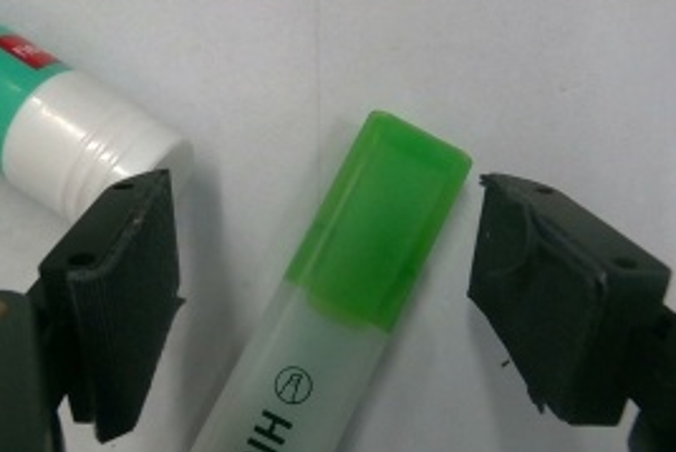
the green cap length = 40 mm
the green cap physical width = 22 mm
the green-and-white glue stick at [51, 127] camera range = 96 mm
